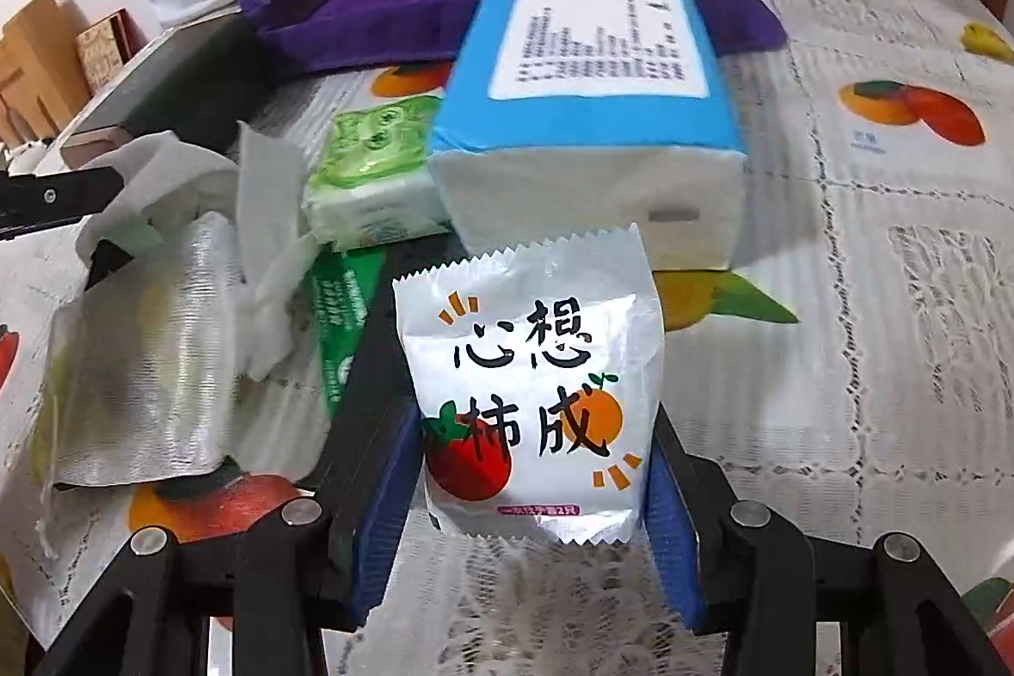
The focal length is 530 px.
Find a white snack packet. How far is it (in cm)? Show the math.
Position in the image: (531, 349)
Endpoints: (517, 247), (567, 541)
Size in the image = √((567 - 517)² + (541 - 247)²) = 298 px
Physical size ≈ 6.1 cm
Distance from the camera = focal length · physical size / size in the image = 530 · 6.1 / 298 = 10.8 cm
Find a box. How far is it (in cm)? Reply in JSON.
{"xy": [584, 112], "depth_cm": 13.9}
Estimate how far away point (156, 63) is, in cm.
23.7
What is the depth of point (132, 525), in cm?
13.6
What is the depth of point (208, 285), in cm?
15.3
